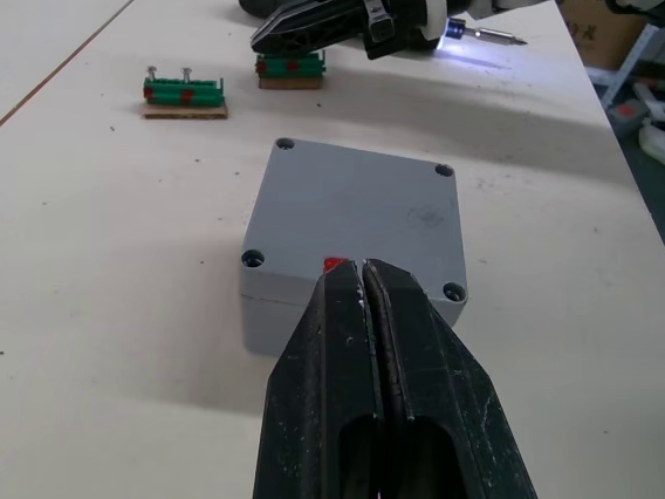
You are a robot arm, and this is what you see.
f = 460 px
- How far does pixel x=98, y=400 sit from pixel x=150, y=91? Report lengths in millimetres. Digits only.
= 184
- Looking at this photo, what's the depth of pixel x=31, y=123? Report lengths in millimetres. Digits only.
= 258
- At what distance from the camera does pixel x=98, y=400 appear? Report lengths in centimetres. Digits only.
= 16.7
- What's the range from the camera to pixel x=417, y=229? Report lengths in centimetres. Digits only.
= 16.8
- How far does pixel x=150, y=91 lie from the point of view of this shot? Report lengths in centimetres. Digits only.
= 27.0
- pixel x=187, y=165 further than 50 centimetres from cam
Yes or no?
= No
